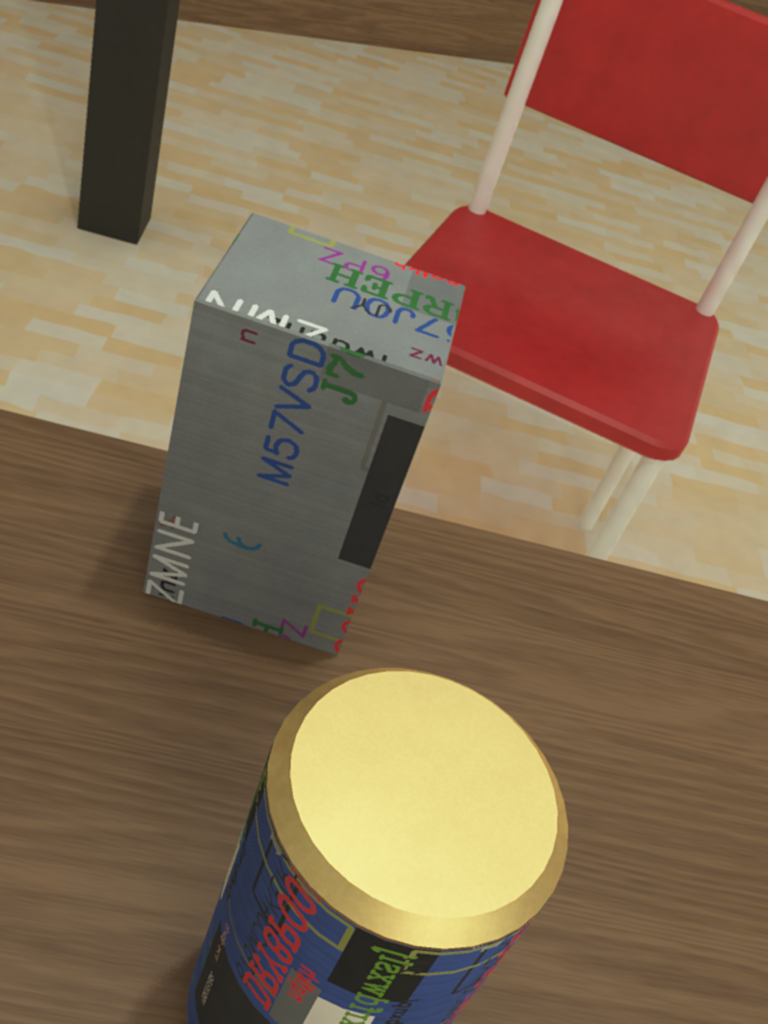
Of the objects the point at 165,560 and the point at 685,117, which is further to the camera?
the point at 685,117

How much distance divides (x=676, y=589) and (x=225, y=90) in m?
2.677

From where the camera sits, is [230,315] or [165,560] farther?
[165,560]

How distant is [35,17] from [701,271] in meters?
1.931

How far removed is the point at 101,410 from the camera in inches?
68.55

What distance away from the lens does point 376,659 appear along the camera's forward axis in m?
0.400

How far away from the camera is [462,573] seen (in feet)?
1.468

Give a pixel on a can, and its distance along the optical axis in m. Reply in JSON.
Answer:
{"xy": [382, 859], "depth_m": 0.202}

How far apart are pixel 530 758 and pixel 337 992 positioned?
2.47 inches

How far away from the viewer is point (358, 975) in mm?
206

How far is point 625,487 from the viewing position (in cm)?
134.2

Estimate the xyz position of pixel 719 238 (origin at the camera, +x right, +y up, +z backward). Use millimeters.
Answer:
(969, 790, -3006)

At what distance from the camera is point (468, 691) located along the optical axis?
23.8 cm

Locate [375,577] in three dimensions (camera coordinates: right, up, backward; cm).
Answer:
(-0.4, -2.7, -43.1)

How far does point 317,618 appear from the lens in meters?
0.384

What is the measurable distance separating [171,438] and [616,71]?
4.235 ft

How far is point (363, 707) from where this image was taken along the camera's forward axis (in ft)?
0.744

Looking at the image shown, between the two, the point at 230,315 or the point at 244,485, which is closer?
the point at 230,315
